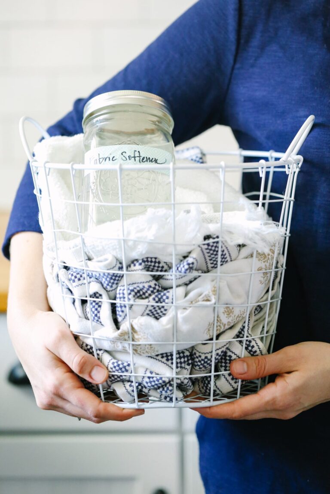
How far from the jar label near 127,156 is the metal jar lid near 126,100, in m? 0.067 metres
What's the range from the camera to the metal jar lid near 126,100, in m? 0.631 metres
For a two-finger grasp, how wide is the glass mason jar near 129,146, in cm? 9.2 centimetres
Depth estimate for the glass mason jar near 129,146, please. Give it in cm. 60.6 centimetres
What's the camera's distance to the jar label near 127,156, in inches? 23.8 inches
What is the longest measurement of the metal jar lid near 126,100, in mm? 84 millimetres
